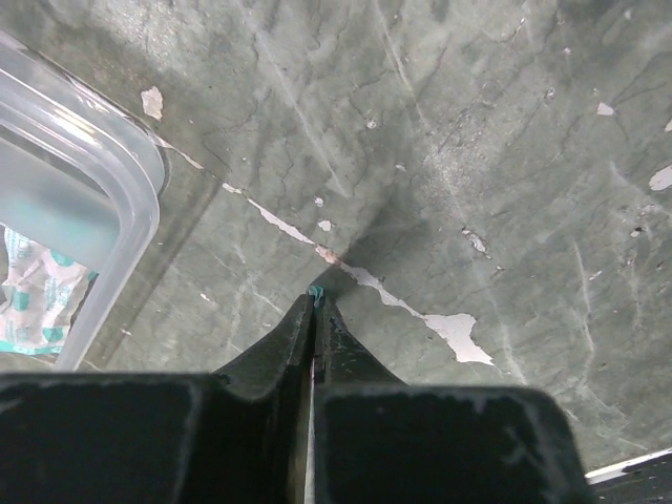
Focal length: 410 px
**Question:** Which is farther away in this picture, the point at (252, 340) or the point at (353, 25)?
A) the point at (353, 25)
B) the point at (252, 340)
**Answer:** B

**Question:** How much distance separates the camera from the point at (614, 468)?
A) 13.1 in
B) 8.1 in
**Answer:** B

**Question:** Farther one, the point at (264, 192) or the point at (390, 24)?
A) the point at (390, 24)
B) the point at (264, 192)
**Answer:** B

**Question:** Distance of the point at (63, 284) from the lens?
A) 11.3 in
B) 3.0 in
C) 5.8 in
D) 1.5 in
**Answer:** C

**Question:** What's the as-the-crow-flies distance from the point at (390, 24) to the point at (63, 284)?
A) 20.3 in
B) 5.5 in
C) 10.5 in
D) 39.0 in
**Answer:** B

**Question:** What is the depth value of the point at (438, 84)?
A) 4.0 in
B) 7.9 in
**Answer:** A

